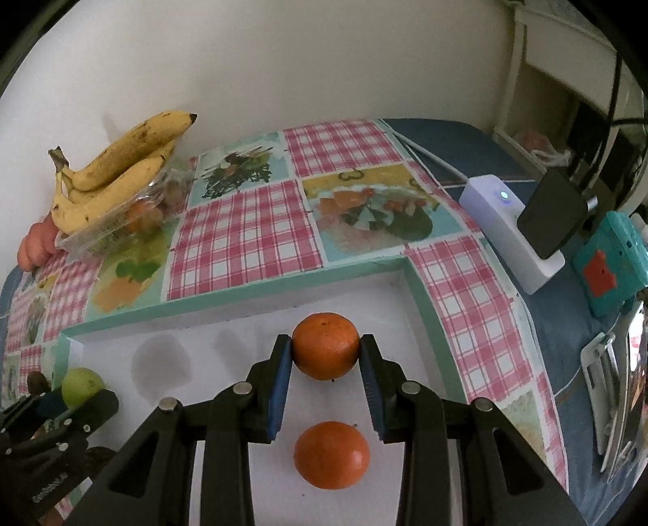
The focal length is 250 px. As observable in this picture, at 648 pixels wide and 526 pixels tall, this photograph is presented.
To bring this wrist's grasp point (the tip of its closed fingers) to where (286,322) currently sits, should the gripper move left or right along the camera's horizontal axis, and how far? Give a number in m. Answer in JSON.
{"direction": "left", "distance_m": 0.023}

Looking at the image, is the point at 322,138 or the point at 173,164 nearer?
the point at 173,164

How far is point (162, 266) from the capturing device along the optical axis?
0.18 m

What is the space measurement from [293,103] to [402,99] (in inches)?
6.29

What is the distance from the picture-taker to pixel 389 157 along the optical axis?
0.24 m

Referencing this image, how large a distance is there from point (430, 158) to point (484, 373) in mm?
229

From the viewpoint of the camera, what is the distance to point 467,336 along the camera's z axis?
0.14 m

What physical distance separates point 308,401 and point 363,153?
0.25m

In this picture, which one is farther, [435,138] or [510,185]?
[435,138]

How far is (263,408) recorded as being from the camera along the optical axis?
0.07 meters

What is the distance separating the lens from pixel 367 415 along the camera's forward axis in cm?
11.8

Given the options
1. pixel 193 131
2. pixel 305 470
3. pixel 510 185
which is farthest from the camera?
pixel 193 131

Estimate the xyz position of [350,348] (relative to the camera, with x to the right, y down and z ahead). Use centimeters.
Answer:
(1.3, 3.3, 11.2)

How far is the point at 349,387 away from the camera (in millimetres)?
127

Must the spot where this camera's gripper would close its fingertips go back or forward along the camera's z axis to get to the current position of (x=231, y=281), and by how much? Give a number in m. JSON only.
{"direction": "forward", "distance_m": 0.036}

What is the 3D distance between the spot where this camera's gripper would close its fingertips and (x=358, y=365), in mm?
23

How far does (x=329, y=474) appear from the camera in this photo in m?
0.08

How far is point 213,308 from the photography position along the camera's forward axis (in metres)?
0.14

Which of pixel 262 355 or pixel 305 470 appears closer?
pixel 305 470

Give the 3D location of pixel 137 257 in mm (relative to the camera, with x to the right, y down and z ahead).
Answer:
(-180, -20, 193)

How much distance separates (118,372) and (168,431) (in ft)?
0.47

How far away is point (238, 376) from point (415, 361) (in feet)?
0.34

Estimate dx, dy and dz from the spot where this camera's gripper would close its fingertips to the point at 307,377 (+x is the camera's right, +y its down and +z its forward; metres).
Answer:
(-0.010, 0.019, 0.001)

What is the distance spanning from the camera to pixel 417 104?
0.29 m

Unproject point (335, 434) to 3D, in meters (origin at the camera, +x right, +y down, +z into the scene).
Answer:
(0.005, 0.067, 0.091)

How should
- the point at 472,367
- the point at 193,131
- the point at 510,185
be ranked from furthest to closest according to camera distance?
the point at 193,131 > the point at 510,185 > the point at 472,367

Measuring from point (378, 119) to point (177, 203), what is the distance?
0.918 feet
